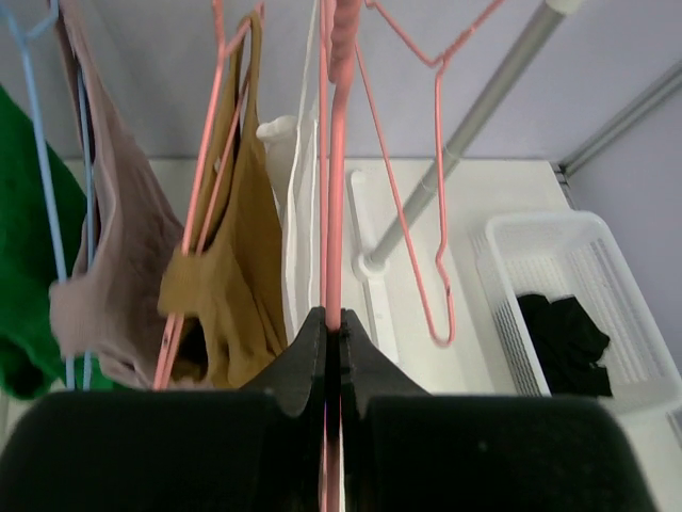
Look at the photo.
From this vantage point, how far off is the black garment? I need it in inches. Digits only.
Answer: 25.6
